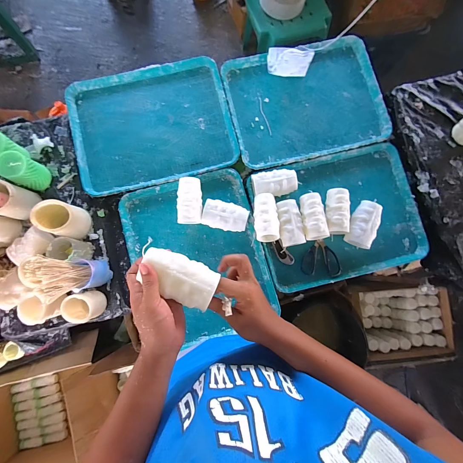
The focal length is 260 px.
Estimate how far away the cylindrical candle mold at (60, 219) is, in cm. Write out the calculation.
Edges: (31, 210), (91, 230)
True span ≈ 15.9 cm
Span in pixels = √((91 − 31)² + (230 − 210)²) = 63 px
Distance = focal length × true span / span in pixels = 260 × 15.9 / 63 = 65.6 cm
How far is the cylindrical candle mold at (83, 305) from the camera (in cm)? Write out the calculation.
Edges: (60, 313), (107, 302)
True span ≈ 11.7 cm
Span in pixels = √((107 − 60)² + (313 − 302)²) = 48 px
Distance = focal length × true span / span in pixels = 260 × 11.7 / 48 = 63.4 cm
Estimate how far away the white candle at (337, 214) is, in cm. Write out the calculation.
Edges: (338, 187), (337, 234)
True span ≈ 12.6 cm
Span in pixels = √((338 − 337)² + (234 − 187)²) = 47 px
Distance = focal length × true span / span in pixels = 260 × 12.6 / 47 = 69.7 cm
